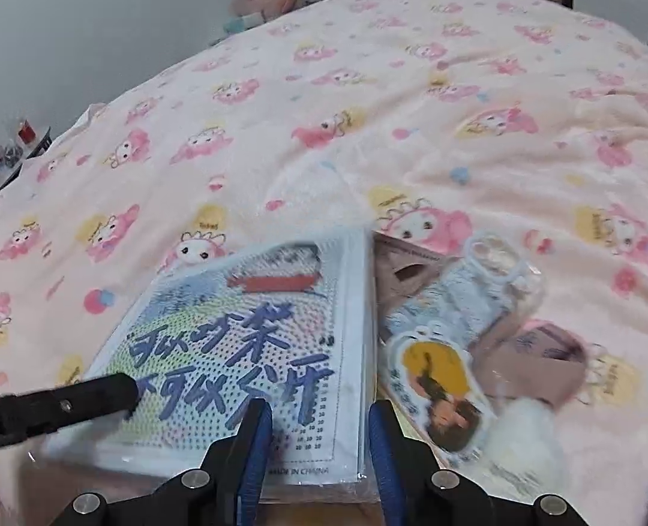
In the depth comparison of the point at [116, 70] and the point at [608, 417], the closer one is the point at [608, 417].
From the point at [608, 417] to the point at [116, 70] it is 216.1cm.
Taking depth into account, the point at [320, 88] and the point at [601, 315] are 46.2cm apart.
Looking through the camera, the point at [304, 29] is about 74.5cm away.
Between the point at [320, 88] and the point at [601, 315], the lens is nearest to the point at [601, 315].
